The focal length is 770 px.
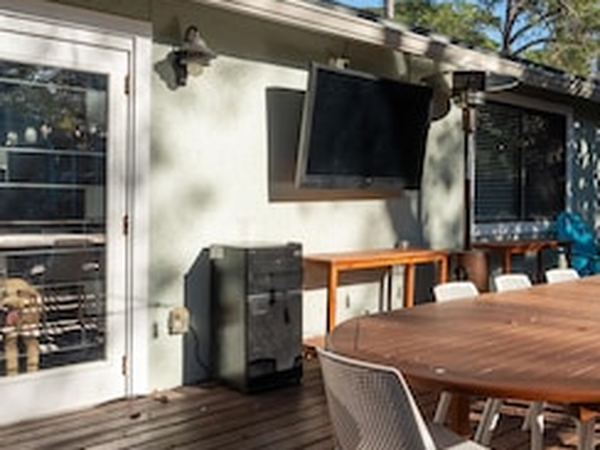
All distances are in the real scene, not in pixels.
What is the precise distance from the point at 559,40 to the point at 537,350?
15.0 meters

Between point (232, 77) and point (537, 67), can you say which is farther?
point (537, 67)

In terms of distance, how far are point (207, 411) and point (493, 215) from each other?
4014 mm

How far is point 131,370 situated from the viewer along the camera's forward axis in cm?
456

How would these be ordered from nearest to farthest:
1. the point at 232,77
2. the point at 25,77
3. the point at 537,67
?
the point at 25,77 < the point at 232,77 < the point at 537,67

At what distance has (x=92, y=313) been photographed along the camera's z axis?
442cm

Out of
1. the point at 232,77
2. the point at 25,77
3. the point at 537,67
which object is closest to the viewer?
the point at 25,77

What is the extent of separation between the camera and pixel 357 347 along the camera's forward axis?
2.31 m

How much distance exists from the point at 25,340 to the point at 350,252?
2.47 metres

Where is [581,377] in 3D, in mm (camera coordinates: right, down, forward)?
(719, 387, 1887)

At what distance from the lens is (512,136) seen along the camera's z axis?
7.46 m

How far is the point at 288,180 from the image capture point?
5366mm

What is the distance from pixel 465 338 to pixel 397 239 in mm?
3911

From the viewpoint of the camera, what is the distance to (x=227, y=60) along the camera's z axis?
16.2 feet

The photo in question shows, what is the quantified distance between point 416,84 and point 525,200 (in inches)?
93.0

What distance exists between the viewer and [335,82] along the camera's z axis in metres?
5.32

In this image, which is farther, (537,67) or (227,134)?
(537,67)

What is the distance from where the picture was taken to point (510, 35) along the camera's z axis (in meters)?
16.1

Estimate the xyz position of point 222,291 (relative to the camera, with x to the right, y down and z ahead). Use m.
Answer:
(-0.45, 0.40, 4.84)

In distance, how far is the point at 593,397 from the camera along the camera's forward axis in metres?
1.75

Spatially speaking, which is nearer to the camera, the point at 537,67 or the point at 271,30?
the point at 271,30

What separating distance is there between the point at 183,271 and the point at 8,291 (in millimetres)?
1037

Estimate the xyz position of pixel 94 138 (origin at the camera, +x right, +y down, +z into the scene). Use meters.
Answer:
(-1.10, -0.48, 4.36)
